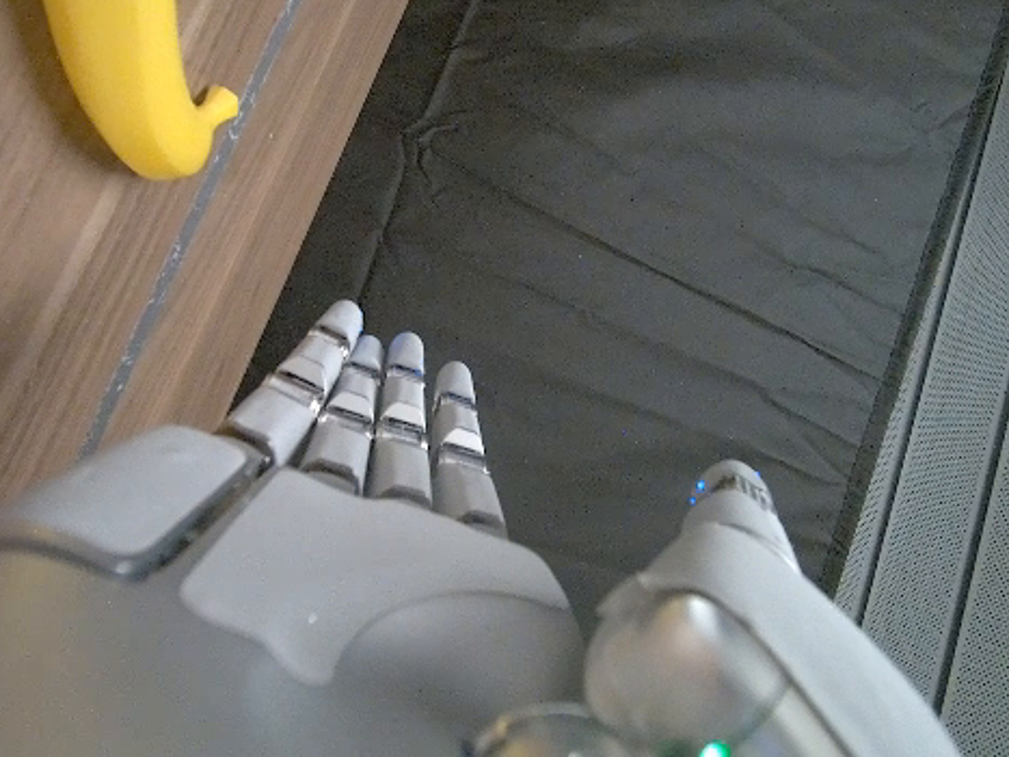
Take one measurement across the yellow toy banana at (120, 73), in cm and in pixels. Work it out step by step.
True size ≈ 3.7 cm
Endpoints: (79, 95), (178, 43)
Apparent size = √((178 − 79)² + (95 − 43)²) = 112 px
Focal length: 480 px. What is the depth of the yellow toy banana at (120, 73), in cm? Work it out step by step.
Depth = focal length × true size / apparent size = 480 × 3.7 / 112 = 15.9 cm
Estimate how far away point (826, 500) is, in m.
0.699
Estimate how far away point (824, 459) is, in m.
0.698
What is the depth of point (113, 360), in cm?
27.3
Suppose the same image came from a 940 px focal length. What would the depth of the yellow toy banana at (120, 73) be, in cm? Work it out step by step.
Depth = focal length × true size / apparent size = 940 × 3.7 / 112 = 31.1 cm
